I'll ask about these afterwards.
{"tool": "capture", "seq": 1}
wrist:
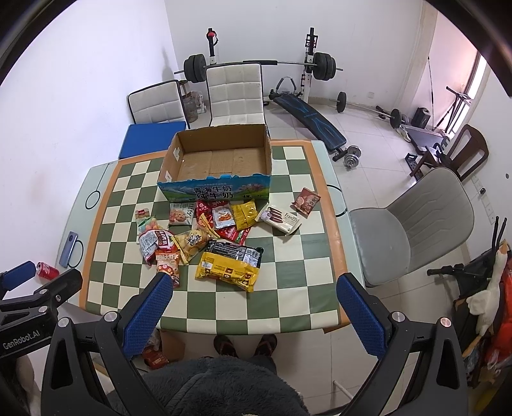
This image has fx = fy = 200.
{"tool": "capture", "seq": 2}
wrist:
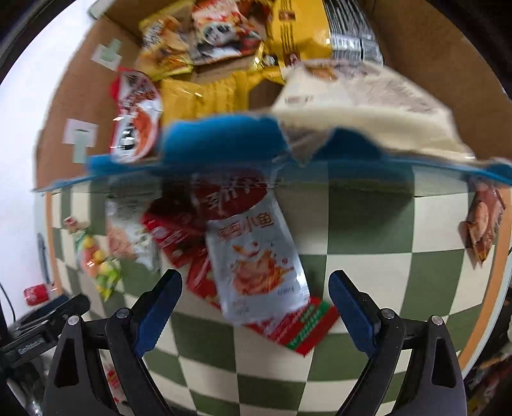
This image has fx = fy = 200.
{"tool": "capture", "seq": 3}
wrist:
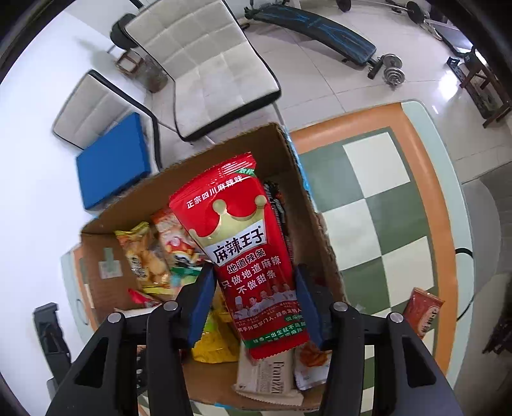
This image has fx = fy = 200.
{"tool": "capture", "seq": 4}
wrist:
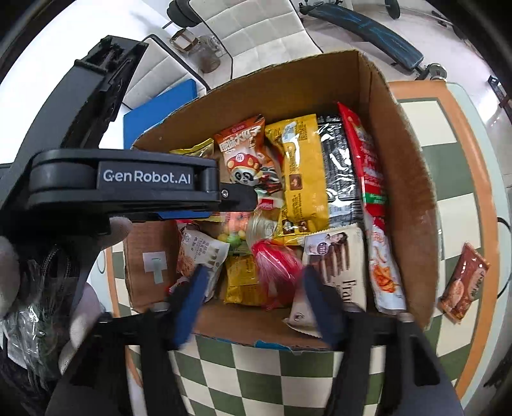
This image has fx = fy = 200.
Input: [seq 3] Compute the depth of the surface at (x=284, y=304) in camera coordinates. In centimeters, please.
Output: 10.8
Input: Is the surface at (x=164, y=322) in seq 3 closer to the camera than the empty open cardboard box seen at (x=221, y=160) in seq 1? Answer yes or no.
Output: yes
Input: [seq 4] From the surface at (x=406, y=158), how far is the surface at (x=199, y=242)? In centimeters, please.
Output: 26.1
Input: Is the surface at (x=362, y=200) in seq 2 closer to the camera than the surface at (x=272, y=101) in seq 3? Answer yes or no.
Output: yes
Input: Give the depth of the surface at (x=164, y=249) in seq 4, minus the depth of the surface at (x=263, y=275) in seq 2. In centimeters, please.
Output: 15.7
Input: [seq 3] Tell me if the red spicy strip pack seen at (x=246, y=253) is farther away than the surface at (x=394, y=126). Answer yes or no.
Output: no
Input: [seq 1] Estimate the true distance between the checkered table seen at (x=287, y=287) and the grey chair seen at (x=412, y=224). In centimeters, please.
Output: 84.2
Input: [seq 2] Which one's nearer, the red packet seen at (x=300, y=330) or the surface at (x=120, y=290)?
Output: red packet seen at (x=300, y=330)
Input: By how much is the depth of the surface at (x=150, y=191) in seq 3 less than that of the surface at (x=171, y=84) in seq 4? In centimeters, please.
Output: 58.7
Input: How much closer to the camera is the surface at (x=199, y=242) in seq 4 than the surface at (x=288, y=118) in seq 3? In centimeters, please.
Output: 79.2
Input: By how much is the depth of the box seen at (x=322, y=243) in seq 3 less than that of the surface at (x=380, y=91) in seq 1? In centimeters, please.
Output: 185.4
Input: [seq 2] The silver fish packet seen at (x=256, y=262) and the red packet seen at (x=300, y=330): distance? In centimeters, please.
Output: 7.9
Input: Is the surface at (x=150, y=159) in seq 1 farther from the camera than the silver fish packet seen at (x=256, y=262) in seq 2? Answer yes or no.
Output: yes
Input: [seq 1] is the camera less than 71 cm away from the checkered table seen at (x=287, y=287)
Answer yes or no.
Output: yes
